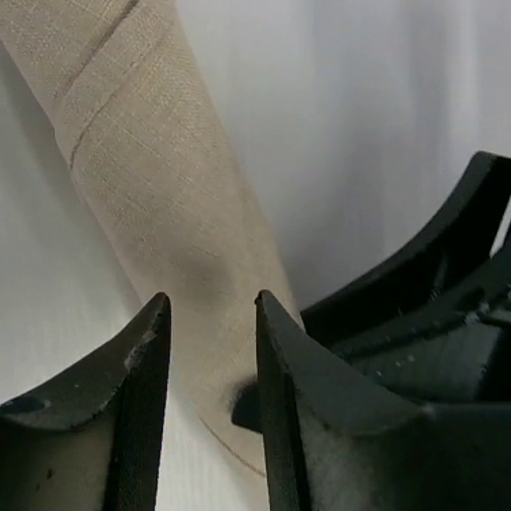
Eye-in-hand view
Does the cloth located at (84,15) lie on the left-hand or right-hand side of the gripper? left
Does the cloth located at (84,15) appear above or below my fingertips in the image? above
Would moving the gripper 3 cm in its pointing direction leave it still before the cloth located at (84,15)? yes
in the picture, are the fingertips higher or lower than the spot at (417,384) higher
